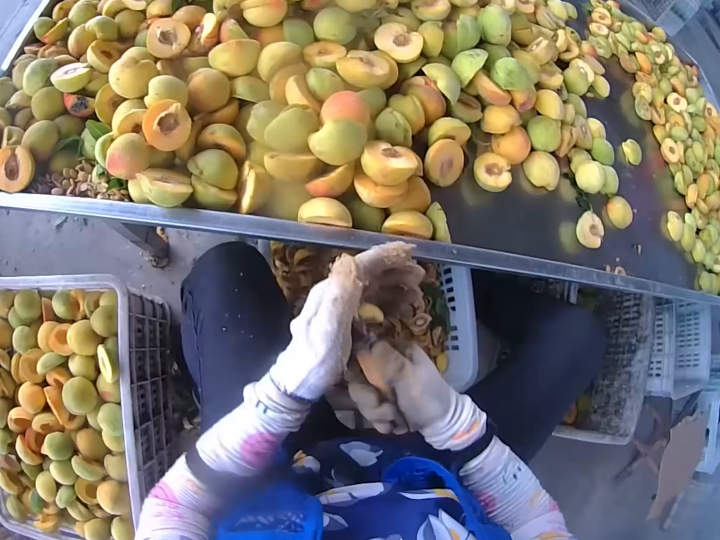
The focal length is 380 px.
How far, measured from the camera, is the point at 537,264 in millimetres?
469

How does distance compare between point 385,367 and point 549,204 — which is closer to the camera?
point 385,367

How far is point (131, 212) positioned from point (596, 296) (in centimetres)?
117.0

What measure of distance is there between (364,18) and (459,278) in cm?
44.7

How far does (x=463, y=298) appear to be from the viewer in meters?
0.634

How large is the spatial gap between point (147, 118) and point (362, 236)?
28.1cm

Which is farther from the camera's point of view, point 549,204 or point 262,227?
point 549,204

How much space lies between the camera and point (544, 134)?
53.7cm

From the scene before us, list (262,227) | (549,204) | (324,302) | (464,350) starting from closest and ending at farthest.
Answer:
(324,302) < (262,227) < (549,204) < (464,350)

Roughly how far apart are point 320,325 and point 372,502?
0.197 meters

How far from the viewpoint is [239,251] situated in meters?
0.428

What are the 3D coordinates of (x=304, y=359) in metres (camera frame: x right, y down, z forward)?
(-0.042, 0.071, 0.287)

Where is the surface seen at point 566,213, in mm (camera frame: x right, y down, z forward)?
(362, -91, 568)

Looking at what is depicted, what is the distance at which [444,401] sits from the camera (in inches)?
12.73

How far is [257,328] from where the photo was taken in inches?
16.27

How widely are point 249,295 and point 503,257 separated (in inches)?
12.55

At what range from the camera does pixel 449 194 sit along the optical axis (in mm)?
532

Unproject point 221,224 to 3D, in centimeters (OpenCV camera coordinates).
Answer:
(-15.1, -5.0, 38.8)

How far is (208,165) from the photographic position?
0.390m

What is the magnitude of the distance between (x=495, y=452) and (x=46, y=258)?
104.0 centimetres

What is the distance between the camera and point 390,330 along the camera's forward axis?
0.639 m

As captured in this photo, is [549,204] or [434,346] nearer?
[549,204]

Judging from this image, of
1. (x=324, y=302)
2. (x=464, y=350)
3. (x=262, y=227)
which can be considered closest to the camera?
(x=324, y=302)
